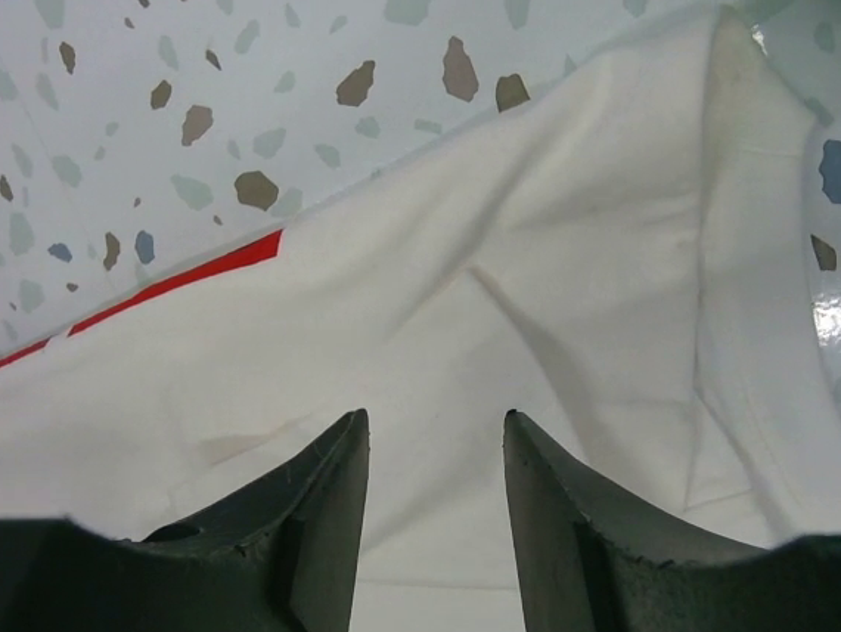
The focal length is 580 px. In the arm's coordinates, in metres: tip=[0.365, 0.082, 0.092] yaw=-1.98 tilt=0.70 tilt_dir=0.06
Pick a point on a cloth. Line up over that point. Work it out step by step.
Cloth: at (583, 266)
Going straight down, the gripper lands at: (513, 351)
Gap right in the picture ~ 0.025 m
Gap up in the picture ~ 0.033 m
Picture right, in the arm's axes = (cos(yaw), sin(yaw)) = (cos(-1.98), sin(-1.98)) = (-0.398, -0.917)
Picture up, in the arm's axes = (-sin(yaw), cos(yaw)) = (0.917, -0.398)
Move = gap right * picture right + gap up * picture up = 0.025 * (-0.398, -0.917) + 0.033 * (0.917, -0.398) = (0.020, -0.036) m
New position = tip + move = (0.365, 0.082) + (0.020, -0.036) = (0.385, 0.046) m
Length of the move = sqrt(0.020**2 + (-0.036)**2) = 0.041 m
Lined up already (within 0.02 m)? 0.041 >= 0.02, so no
